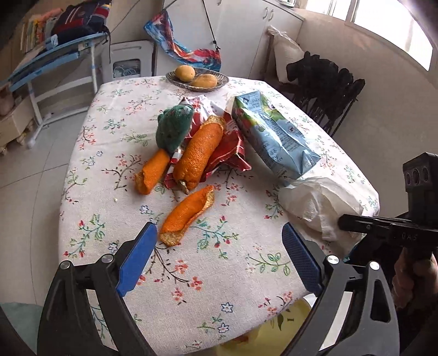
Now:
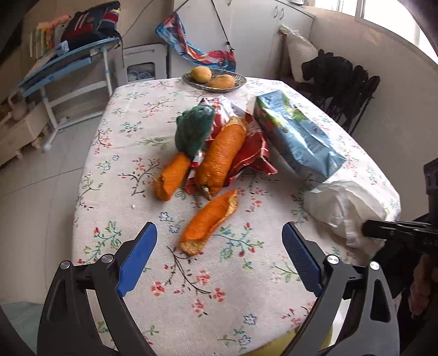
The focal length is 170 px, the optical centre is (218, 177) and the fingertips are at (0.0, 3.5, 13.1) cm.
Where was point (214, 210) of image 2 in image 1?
[192, 203]
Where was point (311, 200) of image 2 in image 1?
[286, 196]
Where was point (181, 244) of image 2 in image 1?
[161, 236]
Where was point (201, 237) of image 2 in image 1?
[179, 229]
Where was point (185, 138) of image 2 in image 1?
[165, 136]
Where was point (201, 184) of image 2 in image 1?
[179, 179]
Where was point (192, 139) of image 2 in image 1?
[172, 137]
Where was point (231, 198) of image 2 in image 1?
[208, 193]
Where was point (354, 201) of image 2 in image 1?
[329, 196]
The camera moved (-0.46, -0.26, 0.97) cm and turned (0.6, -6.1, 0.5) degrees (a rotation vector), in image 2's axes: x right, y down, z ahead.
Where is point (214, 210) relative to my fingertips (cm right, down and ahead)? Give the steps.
In image 1: (192, 203)
Lens distortion: small
Without the rotation = (192, 203) rotated by (-0.6, 6.1, -0.5) degrees = (210, 205)
Parallax in y = 205 - 210 = -5 px, too small to triangulate
Depth ≈ 13.2 cm
Right of the camera = (x - centre x) · depth / focal length = (214 - 218) · 13.2 / 170 = -0.3 cm
Down from the camera = (y - centre y) · depth / focal length = (210 - 177) · 13.2 / 170 = 2.6 cm
Offset = (right, down, depth) - fingertips = (-0.3, 2.6, 13.2) - (0.0, 3.5, 13.1) = (-0.3, -0.9, 0.1) cm
Would closing now pinch that exact spot? yes
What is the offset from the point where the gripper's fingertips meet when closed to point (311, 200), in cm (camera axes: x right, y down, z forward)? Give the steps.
In image 1: (286, 196)
Lens distortion: too large to triangulate
Depth ≈ 15.3 cm
Right of the camera ≈ 9.5 cm
Down from the camera ≈ 2.3 cm
Offset = (right, down, depth) - fingertips = (9.5, 2.3, 15.3) - (0.0, 3.5, 13.1) = (9.5, -1.2, 2.2) cm
Would closing now pinch that exact spot? no
